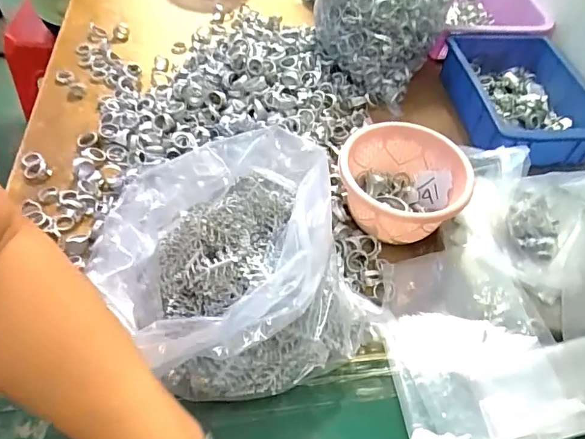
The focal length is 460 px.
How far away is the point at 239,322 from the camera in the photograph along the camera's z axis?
310 mm

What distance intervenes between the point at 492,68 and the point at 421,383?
553mm

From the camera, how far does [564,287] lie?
470mm

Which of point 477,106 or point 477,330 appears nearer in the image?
point 477,330

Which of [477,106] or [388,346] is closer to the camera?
[388,346]

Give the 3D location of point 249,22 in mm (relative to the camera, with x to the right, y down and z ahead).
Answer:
(-74, -345, 816)

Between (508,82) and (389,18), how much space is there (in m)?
0.228

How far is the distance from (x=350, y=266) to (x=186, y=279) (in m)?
0.204

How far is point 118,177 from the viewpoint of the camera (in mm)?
572

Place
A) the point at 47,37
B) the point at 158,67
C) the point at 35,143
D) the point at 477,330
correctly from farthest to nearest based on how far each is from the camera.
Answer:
1. the point at 47,37
2. the point at 158,67
3. the point at 35,143
4. the point at 477,330

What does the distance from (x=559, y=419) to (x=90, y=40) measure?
824 mm

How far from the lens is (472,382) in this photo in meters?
0.415

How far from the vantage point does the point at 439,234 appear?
1.729 ft

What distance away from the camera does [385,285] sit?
500 millimetres

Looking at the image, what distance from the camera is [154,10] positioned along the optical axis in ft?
2.912

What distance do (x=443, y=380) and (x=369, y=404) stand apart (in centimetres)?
7.2

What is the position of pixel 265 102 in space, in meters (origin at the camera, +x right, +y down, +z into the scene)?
(-0.036, -0.158, 0.625)

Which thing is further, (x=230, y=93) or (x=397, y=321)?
(x=230, y=93)

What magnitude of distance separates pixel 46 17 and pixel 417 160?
1061mm

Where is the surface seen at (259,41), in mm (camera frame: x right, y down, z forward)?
(-52, -279, 732)

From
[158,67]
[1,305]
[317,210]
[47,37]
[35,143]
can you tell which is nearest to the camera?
[1,305]

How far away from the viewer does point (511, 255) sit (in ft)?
1.626

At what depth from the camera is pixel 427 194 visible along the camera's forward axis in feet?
1.831
